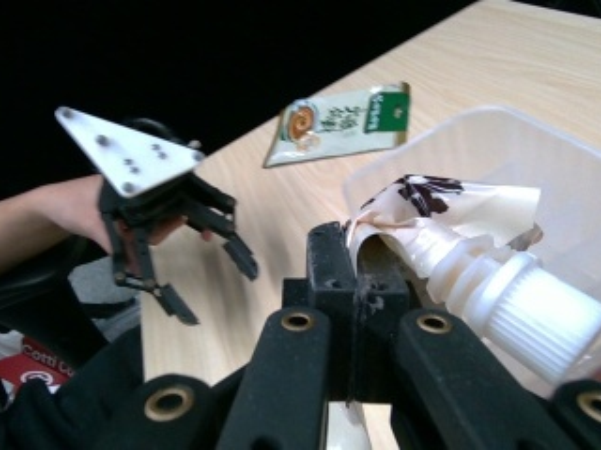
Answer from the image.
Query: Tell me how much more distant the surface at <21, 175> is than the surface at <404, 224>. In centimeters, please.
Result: 97.5 centimeters
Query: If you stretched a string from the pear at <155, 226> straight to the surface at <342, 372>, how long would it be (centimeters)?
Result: not in frame
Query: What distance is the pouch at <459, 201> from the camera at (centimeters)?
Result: 10.4 centimeters
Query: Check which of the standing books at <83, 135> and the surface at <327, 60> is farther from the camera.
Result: not visible
